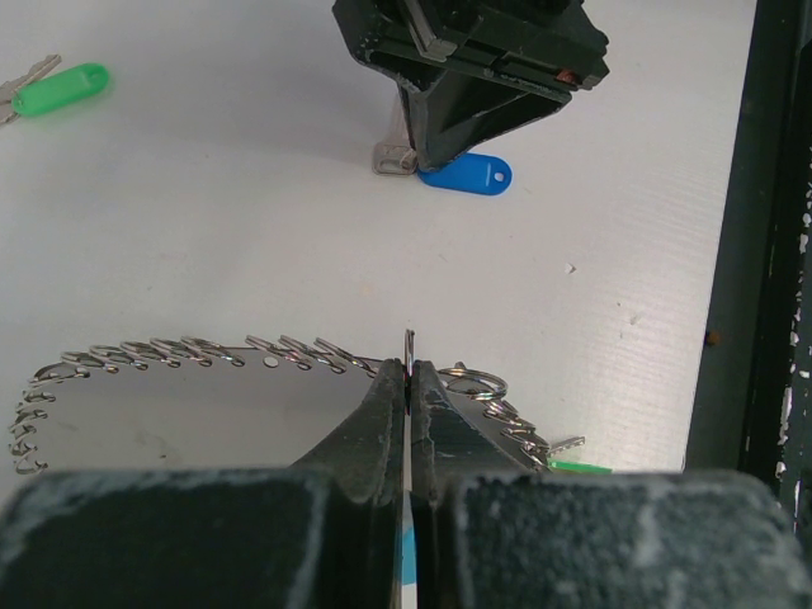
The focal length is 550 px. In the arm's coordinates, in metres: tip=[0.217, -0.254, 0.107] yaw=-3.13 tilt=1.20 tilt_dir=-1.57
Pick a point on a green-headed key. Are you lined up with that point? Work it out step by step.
Green-headed key: pixel (53, 93)
Where the gripper would land if lowered straight down: (404, 417)
Error right in the image ≈ -0.180 m
Error up in the image ≈ 0.162 m
Image right, in the arm's axes = (cos(yaw), sin(yaw)) = (cos(-3.13), sin(-3.13)) = (-1.000, -0.012)
Image up, in the arm's axes = (-sin(yaw), cos(yaw)) = (0.012, -1.000)
Move = error right × image right + error up × image up = -0.180 × (-1.000, -0.012) + 0.162 × (0.012, -1.000) = (0.182, -0.160) m
Goal = tip + move = (0.217, -0.254) + (0.182, -0.160) = (0.399, -0.414) m
Length of the move = √(0.182² + (-0.160)²) = 0.242 m
Lined up (within 0.02 m)? 0.242 ≥ 0.02, so no
